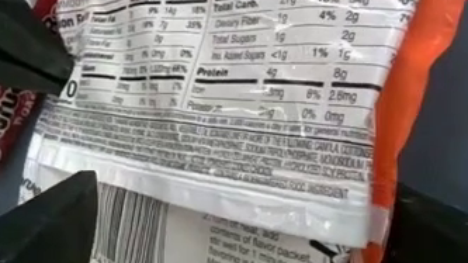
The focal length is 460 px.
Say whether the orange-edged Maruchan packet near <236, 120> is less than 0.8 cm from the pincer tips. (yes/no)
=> no
